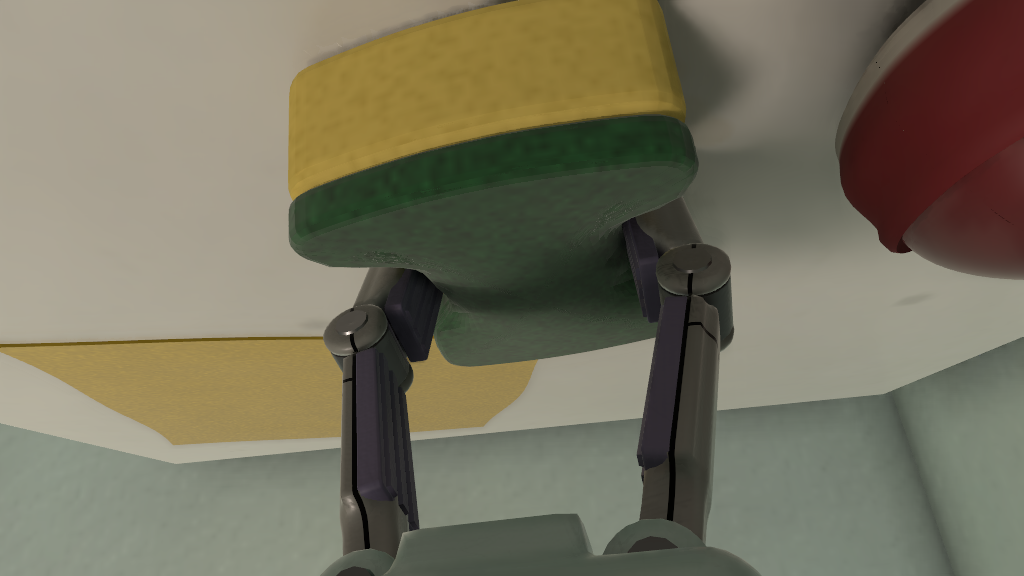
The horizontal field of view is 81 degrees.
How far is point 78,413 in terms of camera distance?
0.297 meters

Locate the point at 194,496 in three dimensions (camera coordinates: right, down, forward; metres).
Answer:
(-0.255, 0.168, 0.487)

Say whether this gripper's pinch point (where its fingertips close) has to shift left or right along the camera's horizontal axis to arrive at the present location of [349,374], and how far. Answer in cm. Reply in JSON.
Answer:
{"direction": "left", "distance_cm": 3.0}

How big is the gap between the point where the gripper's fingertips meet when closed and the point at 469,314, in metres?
0.021

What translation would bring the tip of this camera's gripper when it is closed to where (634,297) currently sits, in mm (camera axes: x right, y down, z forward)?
(25, 10, 9)

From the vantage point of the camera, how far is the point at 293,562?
46.7 centimetres

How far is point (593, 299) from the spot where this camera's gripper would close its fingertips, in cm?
1.8

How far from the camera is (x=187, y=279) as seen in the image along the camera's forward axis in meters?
0.175

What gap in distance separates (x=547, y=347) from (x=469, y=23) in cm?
9.0

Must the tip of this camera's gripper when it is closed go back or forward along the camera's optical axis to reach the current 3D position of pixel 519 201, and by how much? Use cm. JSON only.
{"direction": "back", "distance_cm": 4.0}

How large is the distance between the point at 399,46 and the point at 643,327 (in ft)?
0.303

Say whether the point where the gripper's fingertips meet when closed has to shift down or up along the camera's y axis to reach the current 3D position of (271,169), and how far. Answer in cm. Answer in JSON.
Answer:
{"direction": "up", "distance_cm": 1.8}

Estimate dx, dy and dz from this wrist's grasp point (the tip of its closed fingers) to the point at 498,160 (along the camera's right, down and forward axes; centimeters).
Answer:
(-0.5, -1.0, -4.6)

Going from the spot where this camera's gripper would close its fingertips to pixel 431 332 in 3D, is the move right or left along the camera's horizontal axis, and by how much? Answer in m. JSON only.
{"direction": "left", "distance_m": 0.020}

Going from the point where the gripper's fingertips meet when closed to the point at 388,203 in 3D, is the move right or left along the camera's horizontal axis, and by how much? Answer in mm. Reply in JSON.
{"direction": "left", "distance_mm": 21}

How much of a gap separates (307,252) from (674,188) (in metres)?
0.059

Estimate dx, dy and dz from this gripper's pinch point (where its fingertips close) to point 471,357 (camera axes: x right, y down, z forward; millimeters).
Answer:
(-14, 27, 35)

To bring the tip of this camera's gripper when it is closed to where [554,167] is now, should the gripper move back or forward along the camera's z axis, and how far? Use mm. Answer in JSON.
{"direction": "back", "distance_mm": 47}

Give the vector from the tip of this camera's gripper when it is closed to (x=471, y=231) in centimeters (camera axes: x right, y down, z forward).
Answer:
(-1.0, -0.1, -3.3)

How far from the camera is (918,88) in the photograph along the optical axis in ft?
0.266
